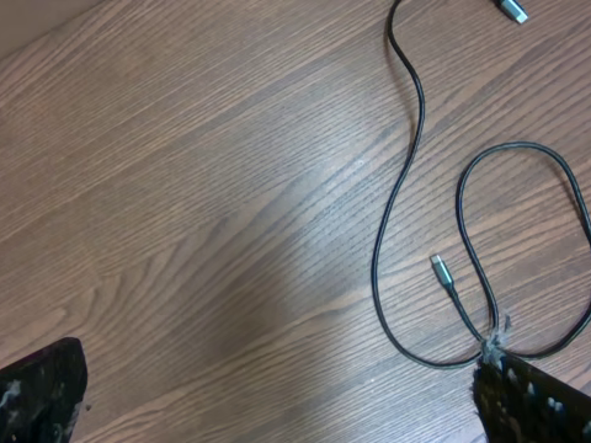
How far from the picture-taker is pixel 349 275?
1.261ft

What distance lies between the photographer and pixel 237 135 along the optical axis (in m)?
0.392

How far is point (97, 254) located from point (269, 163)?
0.631 feet

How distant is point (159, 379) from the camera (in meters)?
0.385

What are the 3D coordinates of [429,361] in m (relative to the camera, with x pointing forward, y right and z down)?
(0.380, 0.126, 0.132)

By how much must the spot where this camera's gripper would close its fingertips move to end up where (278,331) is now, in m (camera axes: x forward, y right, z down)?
(0.289, -0.013, 0.072)

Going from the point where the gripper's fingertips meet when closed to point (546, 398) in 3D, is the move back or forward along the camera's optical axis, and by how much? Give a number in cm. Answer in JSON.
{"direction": "back", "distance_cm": 2.3}

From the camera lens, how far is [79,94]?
15.66 inches

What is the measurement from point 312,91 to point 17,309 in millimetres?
365

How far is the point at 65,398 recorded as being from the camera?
0.086 meters

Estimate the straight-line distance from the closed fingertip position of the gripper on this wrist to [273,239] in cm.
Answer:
29.3

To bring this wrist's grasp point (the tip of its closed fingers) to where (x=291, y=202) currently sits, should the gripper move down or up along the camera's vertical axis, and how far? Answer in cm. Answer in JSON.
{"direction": "up", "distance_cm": 5.2}

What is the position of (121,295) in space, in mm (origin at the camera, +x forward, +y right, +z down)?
(389, -172, 73)

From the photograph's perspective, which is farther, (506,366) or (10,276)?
(10,276)

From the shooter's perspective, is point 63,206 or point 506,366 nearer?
point 506,366

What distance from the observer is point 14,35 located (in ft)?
1.260

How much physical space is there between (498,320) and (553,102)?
21.4 cm

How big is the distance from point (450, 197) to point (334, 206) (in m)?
0.110

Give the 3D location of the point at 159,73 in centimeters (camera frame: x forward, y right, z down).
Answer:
(39.6, -13.6, -14.9)

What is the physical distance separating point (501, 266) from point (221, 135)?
0.297m

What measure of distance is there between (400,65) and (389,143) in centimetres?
7.7

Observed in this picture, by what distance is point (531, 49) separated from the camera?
0.388 m

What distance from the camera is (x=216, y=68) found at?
0.395m

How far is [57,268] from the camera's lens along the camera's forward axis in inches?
15.41

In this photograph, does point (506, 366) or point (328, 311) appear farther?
point (328, 311)
